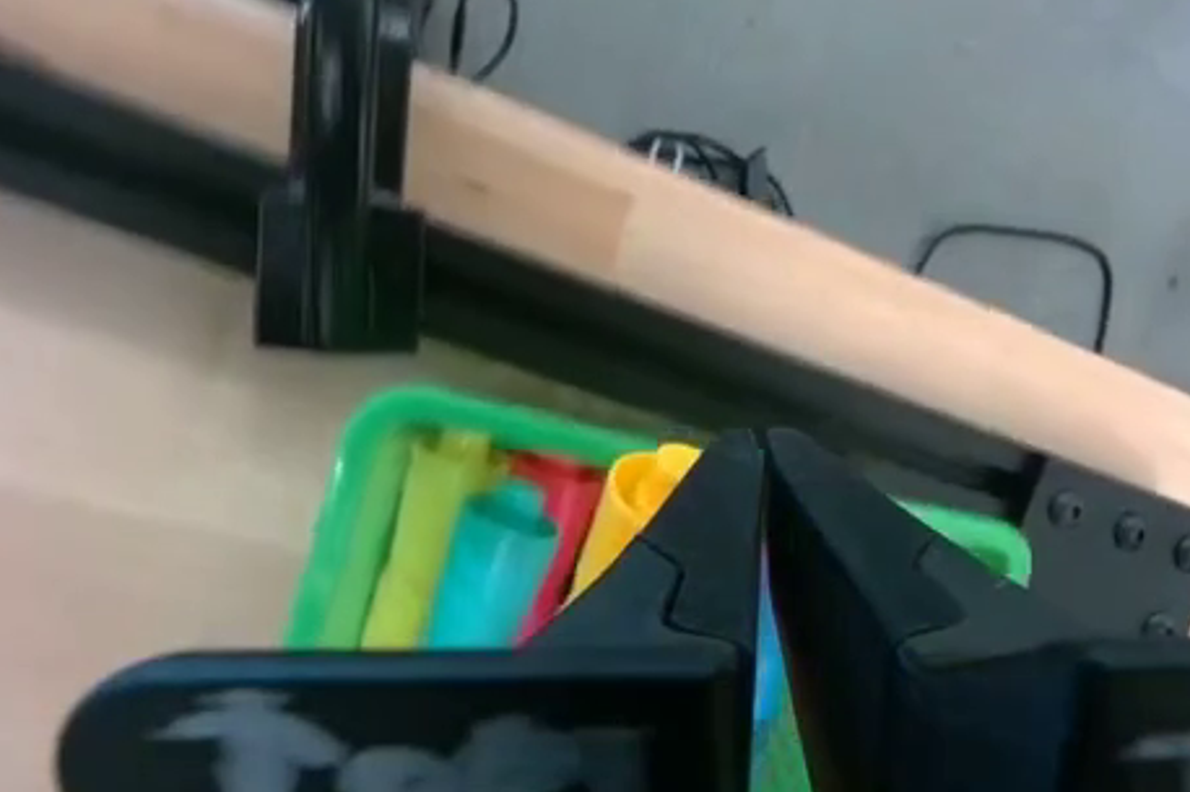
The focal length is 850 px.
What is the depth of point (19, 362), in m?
0.150
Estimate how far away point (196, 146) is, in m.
0.139
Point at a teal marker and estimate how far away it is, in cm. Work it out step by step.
Location: (505, 541)
Edge pixels: (449, 555), (538, 585)
Size in the image = sqrt((538 - 449)^2 + (585 - 555)^2) = 94 px
Real size ≈ 1.6 cm
Depth = focal length * real size / size in the image = 850 * 1.6 / 94 = 14.5 cm
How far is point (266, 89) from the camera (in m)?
0.153
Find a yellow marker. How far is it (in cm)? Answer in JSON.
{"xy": [643, 476], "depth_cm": 13.1}
